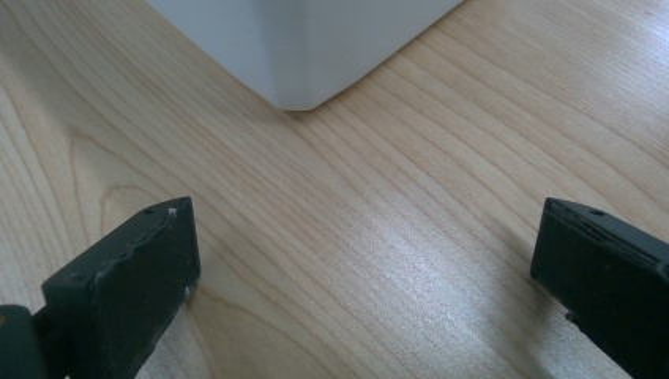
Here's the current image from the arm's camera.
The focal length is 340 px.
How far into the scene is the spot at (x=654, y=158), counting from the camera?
approximately 11.3 centimetres
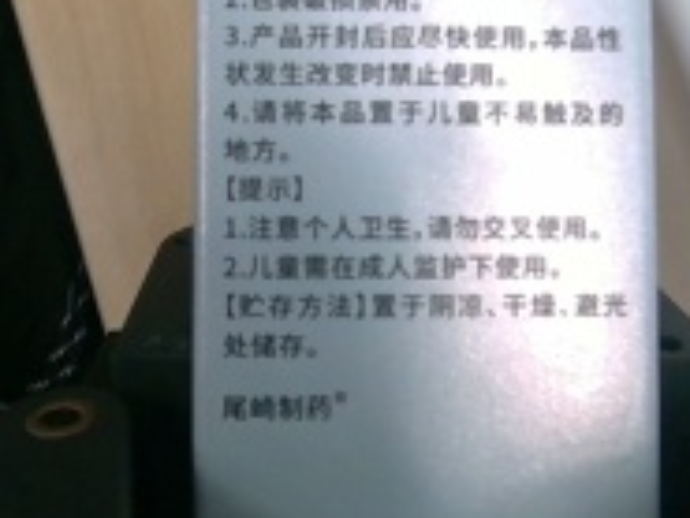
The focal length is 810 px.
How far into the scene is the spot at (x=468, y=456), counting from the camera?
approximately 6.6 centimetres
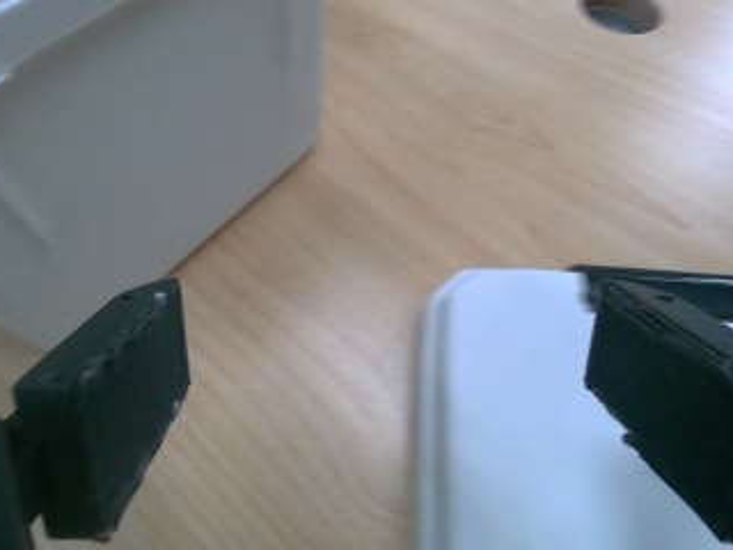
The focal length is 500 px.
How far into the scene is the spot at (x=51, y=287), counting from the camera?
approximately 16.0 centimetres
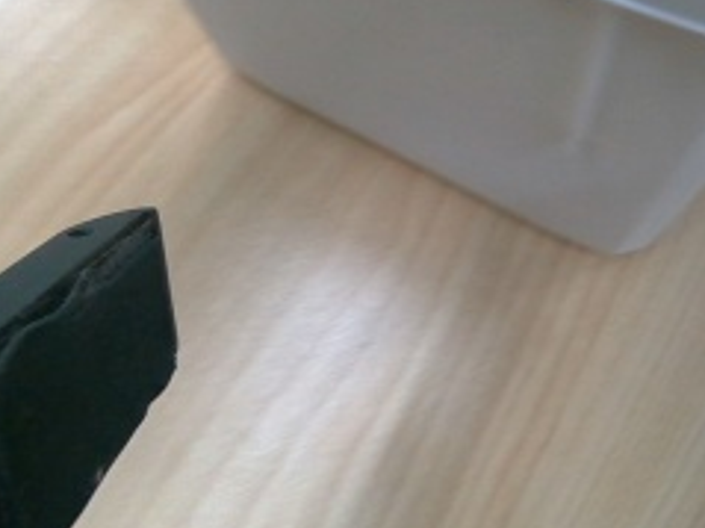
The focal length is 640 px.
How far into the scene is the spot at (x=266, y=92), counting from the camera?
approximately 22.6 centimetres
